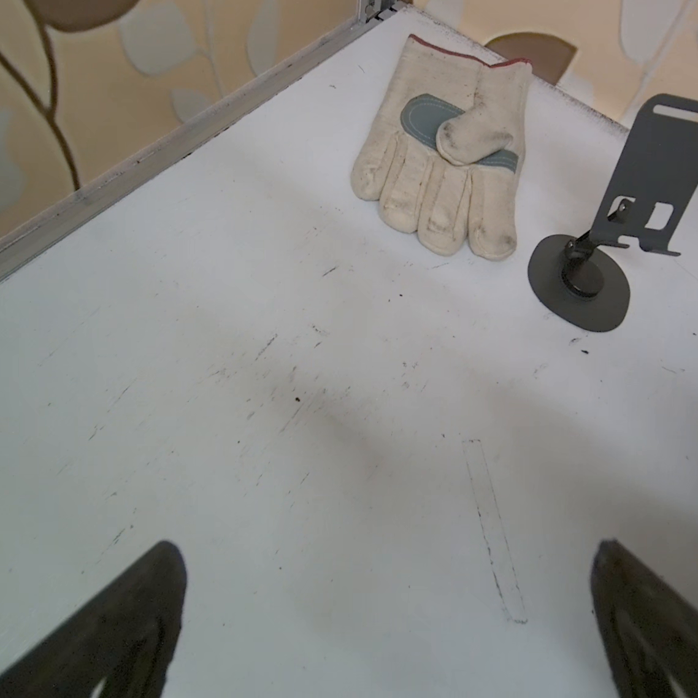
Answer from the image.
Aligning the claw with the white work glove at [438, 162] in the tool frame takes 4 cm to the right and 5 cm up.
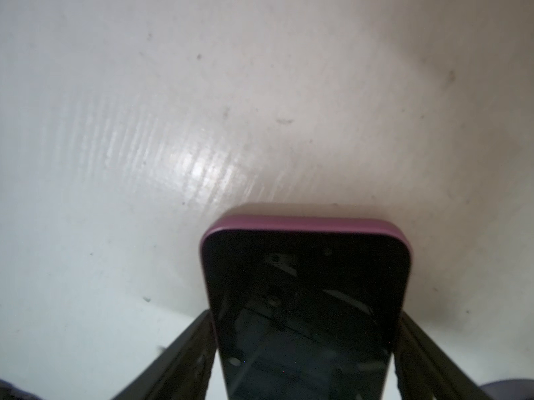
Aligning the claw with the pink-edged phone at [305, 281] in the tool frame takes 0 cm to the right and 3 cm up.
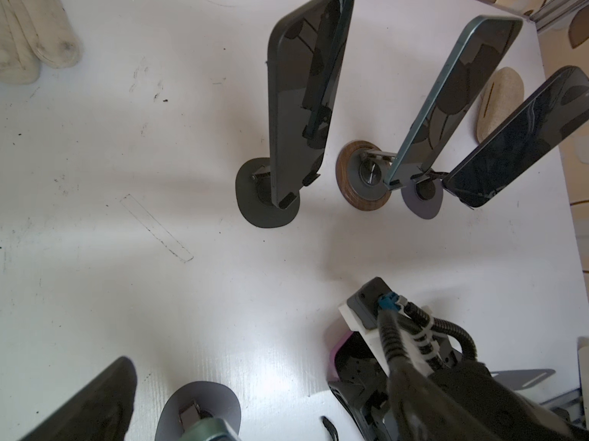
Aligning the claw with the phone at [547, 125] in the tool frame takes 31 cm to the right and 6 cm up.
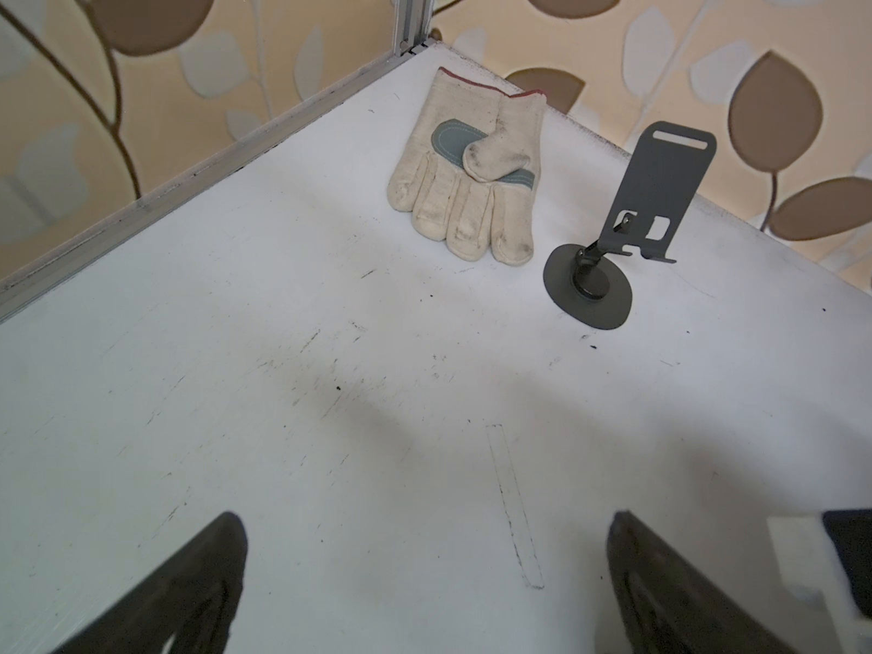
Aligning the claw with the white work glove at [464, 212] in the tool frame takes 3 cm to the right and 3 cm up.
